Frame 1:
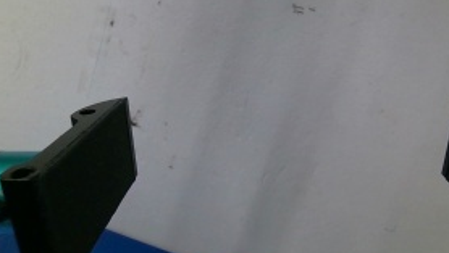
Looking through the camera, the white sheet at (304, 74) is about 24.0 centimeters away.
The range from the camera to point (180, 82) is 25.8 centimeters.
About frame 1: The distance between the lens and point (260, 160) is 25.0 centimeters.
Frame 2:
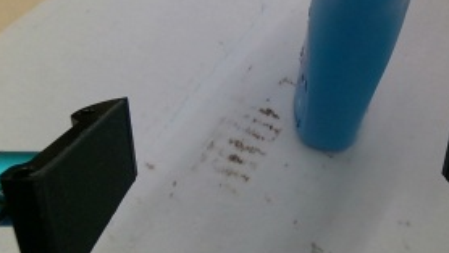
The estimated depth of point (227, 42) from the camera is 31.2 centimeters.
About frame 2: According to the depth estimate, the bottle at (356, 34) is 15.4 centimeters from the camera.
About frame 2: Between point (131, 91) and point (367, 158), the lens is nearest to point (367, 158).
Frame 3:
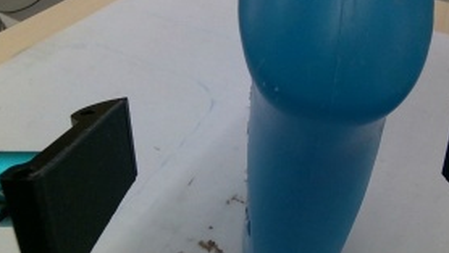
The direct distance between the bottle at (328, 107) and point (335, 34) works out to 1.7 centimeters.
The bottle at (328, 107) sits 8.1 centimeters from the camera.
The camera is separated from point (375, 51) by 7.8 centimeters.
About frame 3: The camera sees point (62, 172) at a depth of 7.1 centimeters.
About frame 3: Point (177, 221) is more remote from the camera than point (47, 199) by 15.4 centimeters.
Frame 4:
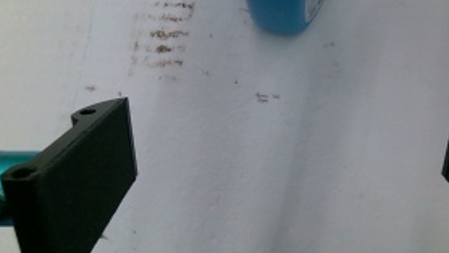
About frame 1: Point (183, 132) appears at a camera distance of 26.0 centimeters.
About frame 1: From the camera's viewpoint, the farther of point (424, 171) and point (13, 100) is point (13, 100).
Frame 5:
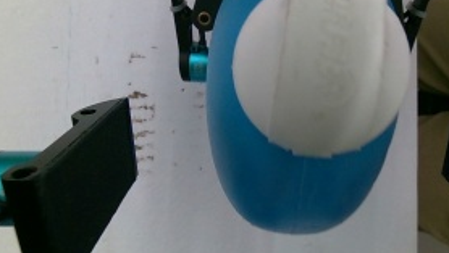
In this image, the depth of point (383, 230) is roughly 28.9 centimeters.
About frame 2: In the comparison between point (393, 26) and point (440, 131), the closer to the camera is point (393, 26).
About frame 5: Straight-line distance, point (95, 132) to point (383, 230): 27.6 centimeters.
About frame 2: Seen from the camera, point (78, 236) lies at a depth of 7.8 centimeters.
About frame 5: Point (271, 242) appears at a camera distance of 30.1 centimeters.
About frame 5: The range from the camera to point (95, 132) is 8.5 centimeters.
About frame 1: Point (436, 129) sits 22.4 centimeters from the camera.
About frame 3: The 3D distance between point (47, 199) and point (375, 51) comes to 7.4 centimeters.
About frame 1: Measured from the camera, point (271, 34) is 24.2 centimeters away.
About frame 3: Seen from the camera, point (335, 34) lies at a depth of 7.7 centimeters.
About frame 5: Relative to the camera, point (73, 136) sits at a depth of 8.1 centimeters.
